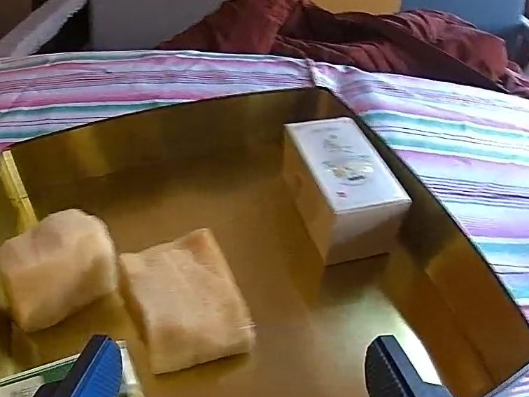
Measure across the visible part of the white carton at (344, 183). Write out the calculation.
Actual span ≈ 10.5 cm
Edges: (316, 121), (377, 255)
Apparent span = √((377 - 316)² + (255 - 121)²) = 147 px
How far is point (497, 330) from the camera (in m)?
0.21
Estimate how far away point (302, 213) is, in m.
0.31
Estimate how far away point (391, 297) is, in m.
0.27
